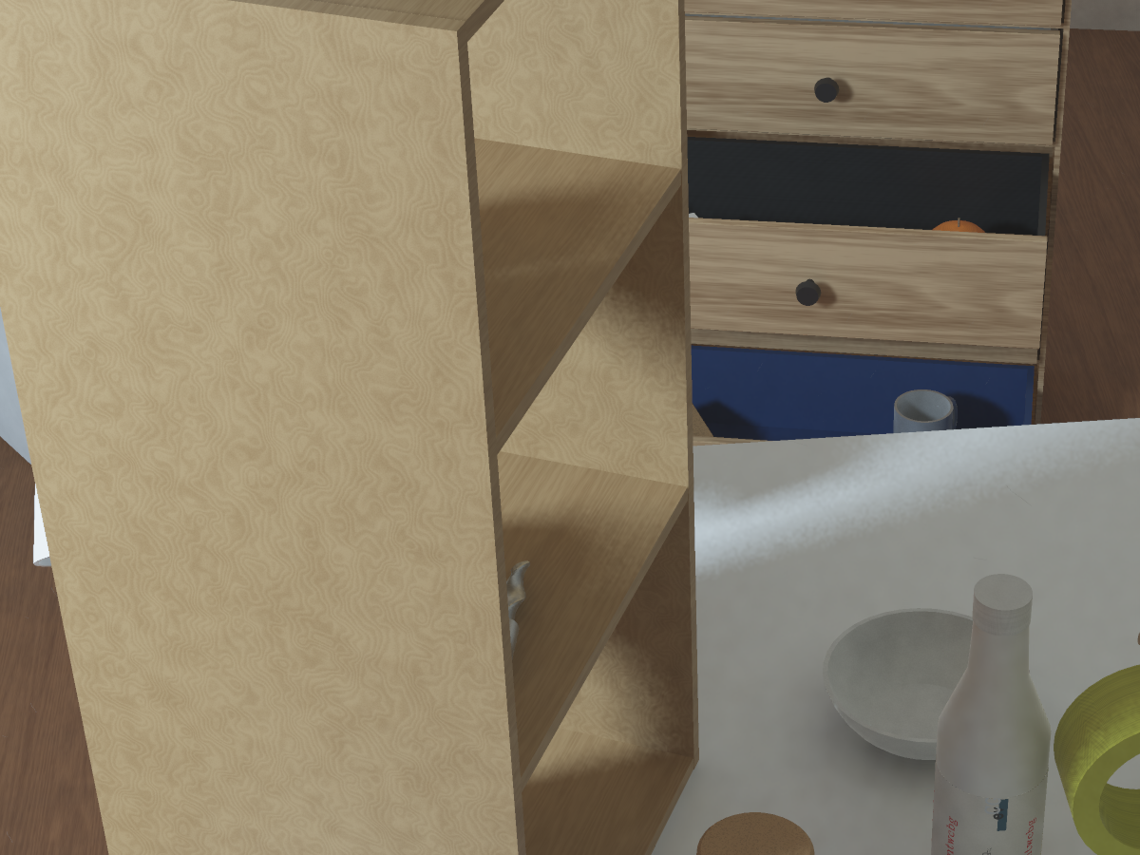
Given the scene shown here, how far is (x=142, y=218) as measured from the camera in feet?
3.755

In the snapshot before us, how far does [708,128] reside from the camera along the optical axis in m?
2.985

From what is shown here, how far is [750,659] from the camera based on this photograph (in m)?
1.667

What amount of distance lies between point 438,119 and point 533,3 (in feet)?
0.920

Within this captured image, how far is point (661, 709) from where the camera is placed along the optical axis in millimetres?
1564

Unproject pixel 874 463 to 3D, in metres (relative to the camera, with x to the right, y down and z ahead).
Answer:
(0.213, 0.025, 1.835)

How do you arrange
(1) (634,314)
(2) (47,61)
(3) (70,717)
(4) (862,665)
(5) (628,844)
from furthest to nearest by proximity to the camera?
(3) (70,717), (4) (862,665), (5) (628,844), (1) (634,314), (2) (47,61)

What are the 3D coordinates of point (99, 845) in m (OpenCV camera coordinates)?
(-0.488, 0.433, 2.714)

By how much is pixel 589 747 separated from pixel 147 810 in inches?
12.50

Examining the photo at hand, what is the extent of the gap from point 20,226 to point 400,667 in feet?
0.892

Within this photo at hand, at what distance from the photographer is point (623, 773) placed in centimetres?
156.8

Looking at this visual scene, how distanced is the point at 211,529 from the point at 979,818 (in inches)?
17.72

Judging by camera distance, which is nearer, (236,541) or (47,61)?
(47,61)

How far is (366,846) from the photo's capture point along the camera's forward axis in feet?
4.349

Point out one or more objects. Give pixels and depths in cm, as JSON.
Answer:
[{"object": "bottle", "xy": [993, 735], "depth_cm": 137.1}]

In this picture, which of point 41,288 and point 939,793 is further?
point 939,793

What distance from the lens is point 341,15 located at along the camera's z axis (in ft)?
3.433

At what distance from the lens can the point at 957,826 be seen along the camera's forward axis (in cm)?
141.1
